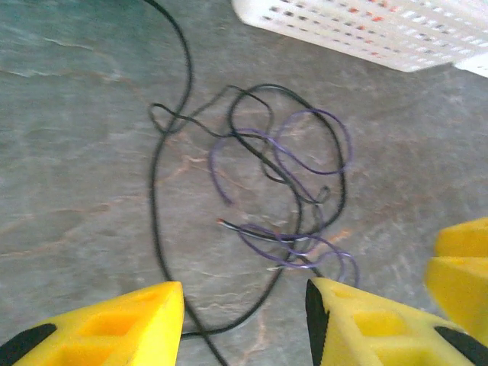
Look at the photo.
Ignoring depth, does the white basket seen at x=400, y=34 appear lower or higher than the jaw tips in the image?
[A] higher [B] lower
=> A
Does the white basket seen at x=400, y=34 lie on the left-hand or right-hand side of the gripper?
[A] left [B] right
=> B
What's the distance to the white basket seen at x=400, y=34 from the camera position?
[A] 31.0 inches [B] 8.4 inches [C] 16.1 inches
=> B
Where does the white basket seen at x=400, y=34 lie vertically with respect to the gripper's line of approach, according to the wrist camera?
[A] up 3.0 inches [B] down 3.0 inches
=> A
